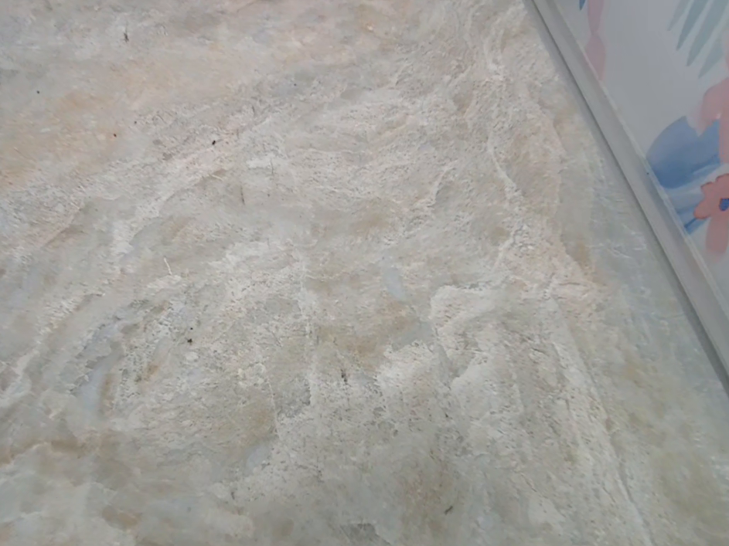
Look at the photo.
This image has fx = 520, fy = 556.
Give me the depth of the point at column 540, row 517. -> 0.229 m.
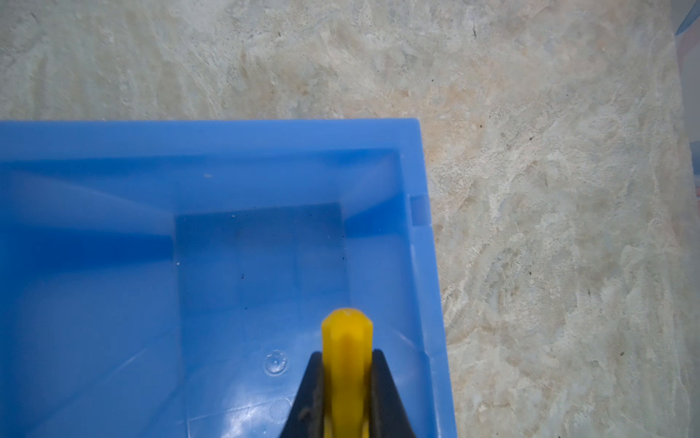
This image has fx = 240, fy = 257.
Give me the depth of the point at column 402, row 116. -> 0.226 m.
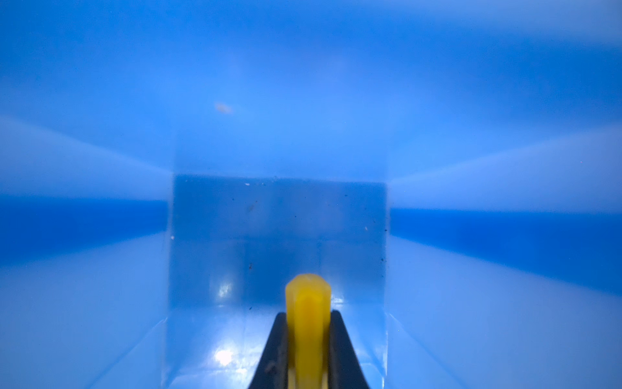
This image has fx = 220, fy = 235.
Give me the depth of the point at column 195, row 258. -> 0.127 m.
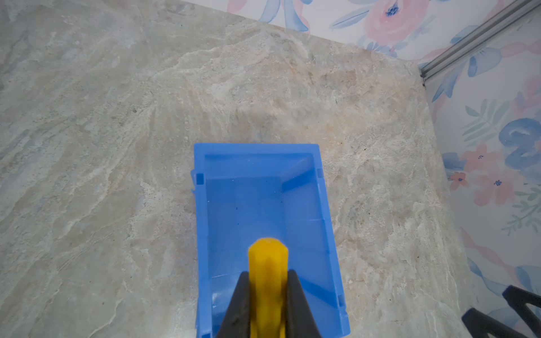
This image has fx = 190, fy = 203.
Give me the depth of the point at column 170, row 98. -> 0.312 m.
